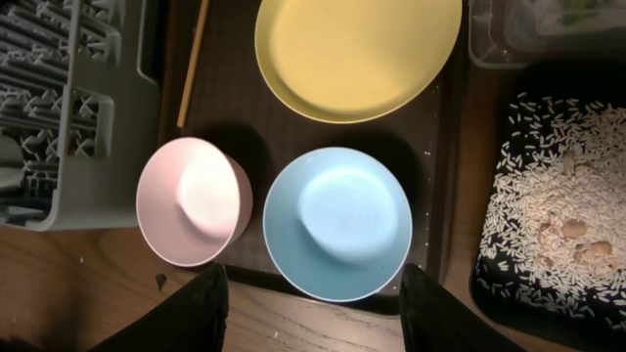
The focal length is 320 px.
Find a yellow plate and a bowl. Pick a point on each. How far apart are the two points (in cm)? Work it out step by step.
Yellow plate: pixel (353, 54), depth ≈ 29.8 cm
Bowl: pixel (337, 225), depth ≈ 29.2 cm
Difference in the image plane ≈ 16.0 cm
Depth difference = 29.8 − 29.2 = 0.6 cm
Total distance = √(difference in the image plane² + depth difference²) = √(16.0² + 0.6²) = 16.0 cm
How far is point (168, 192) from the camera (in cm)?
33.5
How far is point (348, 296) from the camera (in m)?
0.24
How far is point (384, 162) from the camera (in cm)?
28.4
